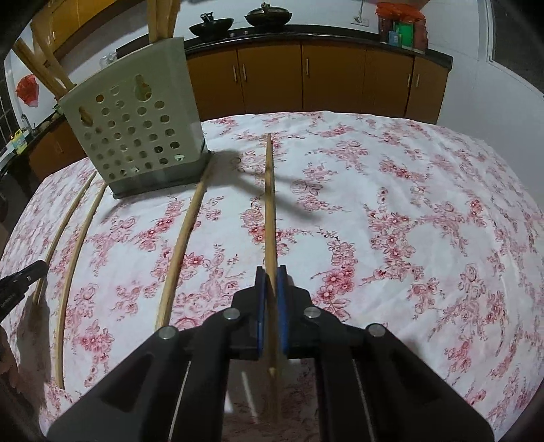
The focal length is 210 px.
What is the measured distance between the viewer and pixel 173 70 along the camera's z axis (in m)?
0.12

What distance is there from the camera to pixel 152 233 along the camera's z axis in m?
0.17

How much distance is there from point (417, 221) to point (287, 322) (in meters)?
0.15

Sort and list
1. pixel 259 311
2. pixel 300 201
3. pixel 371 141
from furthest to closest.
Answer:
1. pixel 371 141
2. pixel 300 201
3. pixel 259 311

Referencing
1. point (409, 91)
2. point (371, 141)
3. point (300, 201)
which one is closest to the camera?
point (300, 201)

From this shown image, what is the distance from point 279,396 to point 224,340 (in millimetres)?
64

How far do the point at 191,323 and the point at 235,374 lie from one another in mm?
43

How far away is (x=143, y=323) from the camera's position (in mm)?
115

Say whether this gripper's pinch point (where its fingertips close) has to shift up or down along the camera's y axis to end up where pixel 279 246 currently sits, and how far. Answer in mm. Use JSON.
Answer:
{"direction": "up", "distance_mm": 19}

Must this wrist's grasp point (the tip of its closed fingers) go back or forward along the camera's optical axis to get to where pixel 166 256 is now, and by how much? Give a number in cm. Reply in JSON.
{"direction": "forward", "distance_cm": 2.0}

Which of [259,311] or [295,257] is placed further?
[295,257]

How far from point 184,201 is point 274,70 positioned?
1241 mm

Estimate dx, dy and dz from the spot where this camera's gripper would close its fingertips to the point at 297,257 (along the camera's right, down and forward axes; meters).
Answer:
(0.017, -0.012, 0.013)

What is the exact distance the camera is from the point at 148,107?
135mm

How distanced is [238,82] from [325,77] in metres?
0.55

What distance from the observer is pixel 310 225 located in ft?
0.52

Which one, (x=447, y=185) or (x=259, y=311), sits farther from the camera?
(x=447, y=185)

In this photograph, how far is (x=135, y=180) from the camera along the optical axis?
193 mm

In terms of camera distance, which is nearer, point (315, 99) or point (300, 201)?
point (300, 201)

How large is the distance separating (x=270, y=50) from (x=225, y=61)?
0.912ft

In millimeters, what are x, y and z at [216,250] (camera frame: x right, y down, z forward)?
(-41, 21, 151)

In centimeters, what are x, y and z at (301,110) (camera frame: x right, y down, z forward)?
(20.5, -74.7, 124.9)

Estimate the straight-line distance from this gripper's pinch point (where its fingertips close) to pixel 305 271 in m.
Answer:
0.02

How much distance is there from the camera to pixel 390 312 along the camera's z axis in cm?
10.9

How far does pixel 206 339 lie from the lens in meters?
0.06

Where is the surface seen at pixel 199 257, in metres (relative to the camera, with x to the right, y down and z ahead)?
(-0.053, 0.026, 0.148)

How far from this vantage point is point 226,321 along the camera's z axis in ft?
0.23
